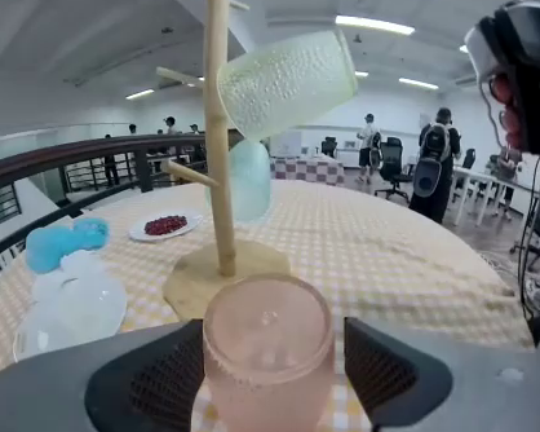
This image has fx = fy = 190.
camera proximity the spot at pixel (153, 254) vs the mug tree at (217, 132) = the mug tree at (217, 132)
the spot at pixel (151, 139) depth (from camera) = 99.1 centimetres
depth of the spot at pixel (238, 151) = 26.2 centimetres
range the mug tree at (217, 132) to the spot at pixel (416, 84) = 787.7 centimetres
the spot at pixel (416, 84) camera distance = 478.2 centimetres
the spot at pixel (151, 139) to the spot at pixel (457, 267) straight line = 133.9 centimetres
